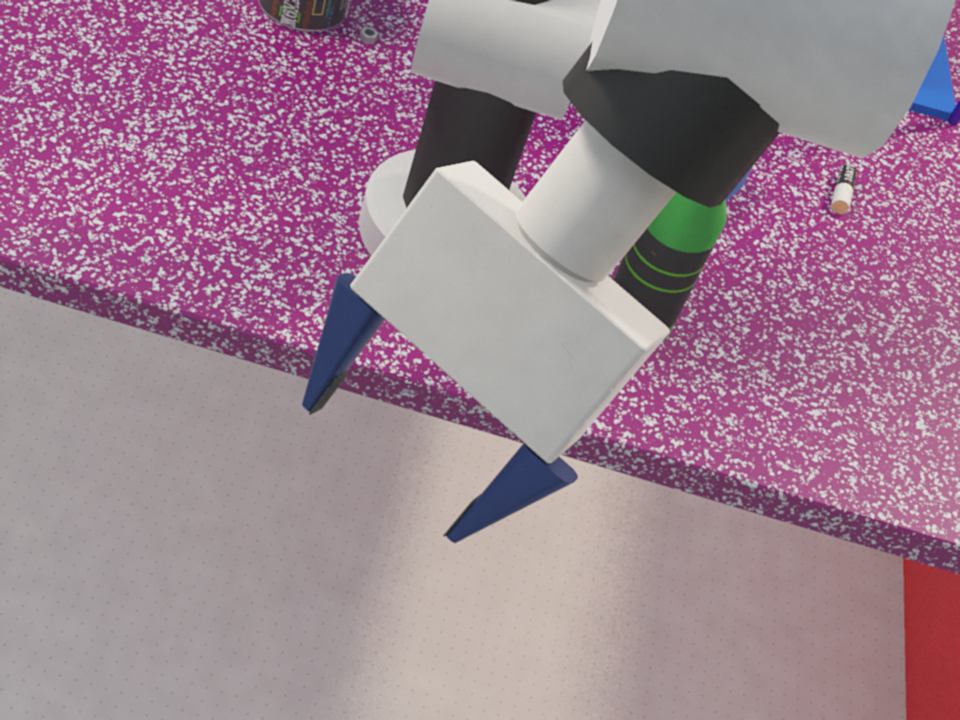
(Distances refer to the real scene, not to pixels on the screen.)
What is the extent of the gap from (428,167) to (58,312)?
1079mm

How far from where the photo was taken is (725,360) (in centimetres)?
109.9

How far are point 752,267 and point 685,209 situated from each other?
189 millimetres

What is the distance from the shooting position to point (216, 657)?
1.714 metres

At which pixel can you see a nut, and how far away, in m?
[368,35], 1.243 m

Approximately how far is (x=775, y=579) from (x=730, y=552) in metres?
0.066

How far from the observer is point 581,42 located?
36.50 inches

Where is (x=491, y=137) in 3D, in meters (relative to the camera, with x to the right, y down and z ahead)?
(0.007, -0.144, 0.994)

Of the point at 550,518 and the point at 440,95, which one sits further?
the point at 550,518

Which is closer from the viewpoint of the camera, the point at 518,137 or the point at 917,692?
the point at 518,137

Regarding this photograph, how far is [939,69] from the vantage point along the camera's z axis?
1.401 m

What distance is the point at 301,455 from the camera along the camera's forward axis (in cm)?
192.4

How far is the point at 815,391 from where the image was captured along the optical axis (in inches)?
43.35

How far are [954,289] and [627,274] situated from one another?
316mm

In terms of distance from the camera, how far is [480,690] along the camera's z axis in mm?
1768

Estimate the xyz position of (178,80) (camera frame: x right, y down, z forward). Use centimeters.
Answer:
(-22.7, -21.0, 115.2)

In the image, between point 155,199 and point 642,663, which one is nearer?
point 155,199

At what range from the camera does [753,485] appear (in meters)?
1.030
